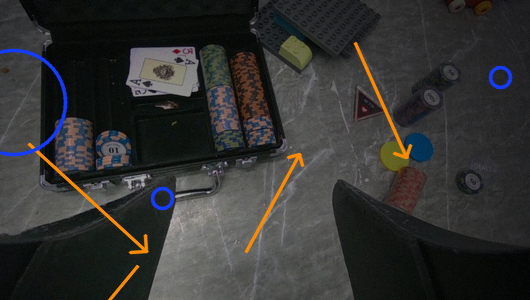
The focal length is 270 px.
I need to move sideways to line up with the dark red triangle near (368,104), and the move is 181 mm to the right.
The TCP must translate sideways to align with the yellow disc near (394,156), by 213 mm to the right.
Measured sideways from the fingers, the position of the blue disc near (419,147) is 261 mm to the right.
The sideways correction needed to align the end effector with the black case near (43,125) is 262 mm to the left.
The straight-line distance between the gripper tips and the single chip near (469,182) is 439 mm.
